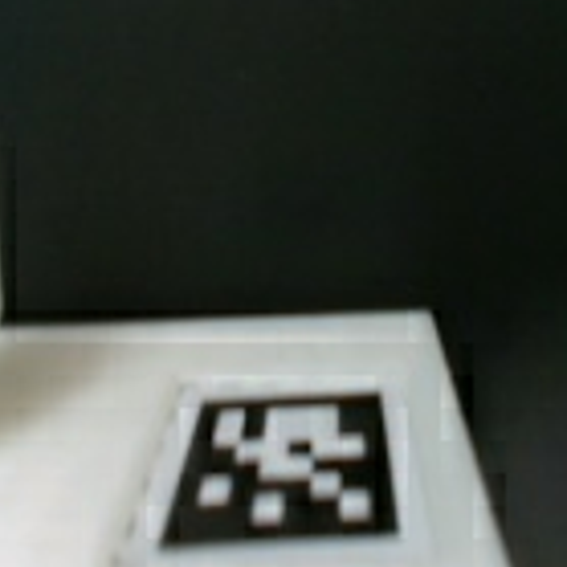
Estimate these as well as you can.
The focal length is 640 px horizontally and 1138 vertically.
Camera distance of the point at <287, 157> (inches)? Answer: 3.8 inches
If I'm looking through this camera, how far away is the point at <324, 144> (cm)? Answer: 9.5 centimetres
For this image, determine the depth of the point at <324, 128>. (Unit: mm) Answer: 95 millimetres
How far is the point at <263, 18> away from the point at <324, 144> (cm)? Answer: 1.3 centimetres
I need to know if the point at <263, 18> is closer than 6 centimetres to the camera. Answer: No
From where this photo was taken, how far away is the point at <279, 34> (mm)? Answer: 93 millimetres
